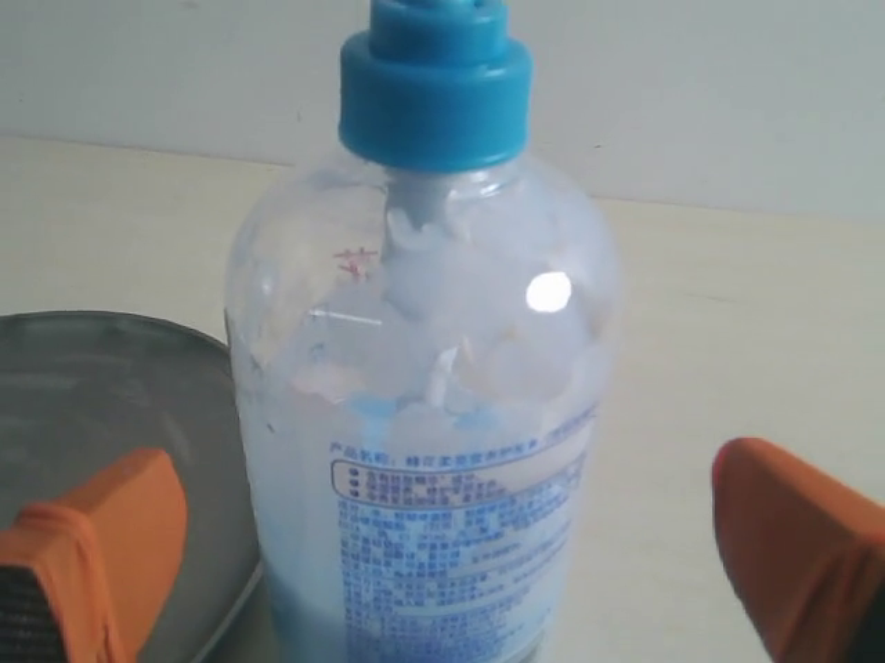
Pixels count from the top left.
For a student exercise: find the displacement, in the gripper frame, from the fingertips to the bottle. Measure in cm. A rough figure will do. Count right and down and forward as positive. (0, -3, 1)
